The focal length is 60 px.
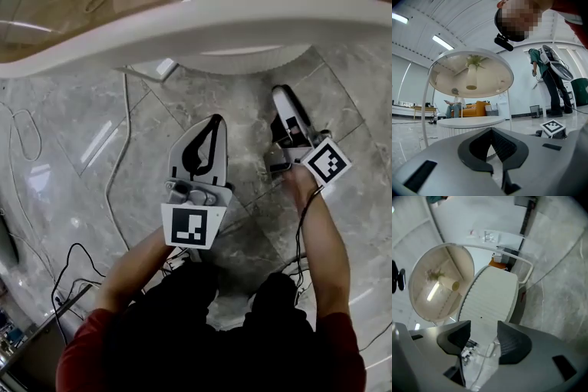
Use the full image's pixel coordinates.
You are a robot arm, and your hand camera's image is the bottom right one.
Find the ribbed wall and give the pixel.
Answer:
(492, 300)

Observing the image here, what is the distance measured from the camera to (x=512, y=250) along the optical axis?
881mm

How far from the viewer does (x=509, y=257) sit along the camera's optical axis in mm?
924

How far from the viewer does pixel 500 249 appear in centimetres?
89.1

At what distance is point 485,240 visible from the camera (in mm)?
966

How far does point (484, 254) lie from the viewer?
5.438ft

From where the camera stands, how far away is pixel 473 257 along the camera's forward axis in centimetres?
192.9

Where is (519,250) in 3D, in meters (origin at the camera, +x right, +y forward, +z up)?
(0.561, 0.883, 0.804)

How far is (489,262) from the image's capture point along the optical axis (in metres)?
1.914

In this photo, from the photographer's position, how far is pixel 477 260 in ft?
6.444
